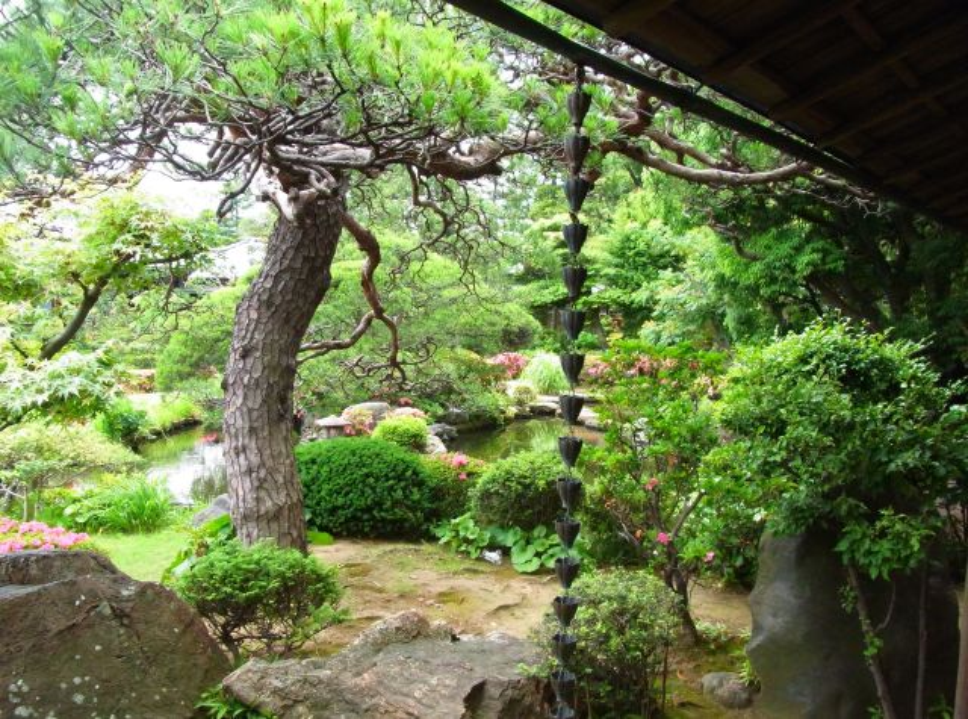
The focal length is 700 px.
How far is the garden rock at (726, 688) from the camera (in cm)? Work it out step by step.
Opposite edges: (702, 690), (753, 690)
Actual size ≈ 26.1 cm
Apparent size = 753 − 702 = 51 px
Depth = focal length × actual size ÷ apparent size = 700 × 26.1 ÷ 51 = 358.2 cm
